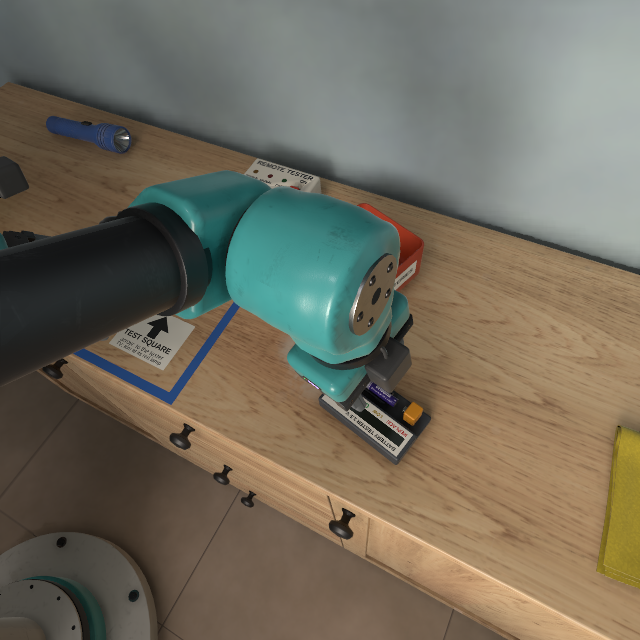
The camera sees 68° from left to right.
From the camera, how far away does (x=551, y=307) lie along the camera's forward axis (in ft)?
1.935

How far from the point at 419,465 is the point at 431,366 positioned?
11.9 centimetres

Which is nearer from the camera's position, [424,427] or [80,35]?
[424,427]

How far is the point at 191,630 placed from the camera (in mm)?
1122

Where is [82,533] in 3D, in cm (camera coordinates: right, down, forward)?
(-61.1, 54.9, 121.1)

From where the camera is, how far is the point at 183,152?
2.618 ft

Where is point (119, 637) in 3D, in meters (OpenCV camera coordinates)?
(-0.462, 0.732, 1.086)

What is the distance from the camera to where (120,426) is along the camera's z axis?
140.4 centimetres

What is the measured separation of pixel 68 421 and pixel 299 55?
1.278 metres

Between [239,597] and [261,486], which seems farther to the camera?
[239,597]

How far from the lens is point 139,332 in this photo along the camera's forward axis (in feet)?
2.022

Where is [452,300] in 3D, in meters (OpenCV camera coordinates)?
(0.170, -0.025, 0.606)

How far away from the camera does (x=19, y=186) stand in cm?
39.0

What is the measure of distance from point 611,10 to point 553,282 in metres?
0.300

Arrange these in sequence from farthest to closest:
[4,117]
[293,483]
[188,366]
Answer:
[4,117] → [293,483] → [188,366]

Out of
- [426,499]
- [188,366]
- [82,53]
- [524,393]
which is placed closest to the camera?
[426,499]

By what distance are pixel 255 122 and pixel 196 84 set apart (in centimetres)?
10.7

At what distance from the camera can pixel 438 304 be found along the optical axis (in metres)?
0.604

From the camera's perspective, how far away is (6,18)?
0.819 metres

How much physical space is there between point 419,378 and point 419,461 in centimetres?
9.7

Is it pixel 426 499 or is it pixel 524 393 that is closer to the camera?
pixel 426 499

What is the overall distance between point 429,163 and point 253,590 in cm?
106.4

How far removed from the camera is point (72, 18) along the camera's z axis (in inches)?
29.19
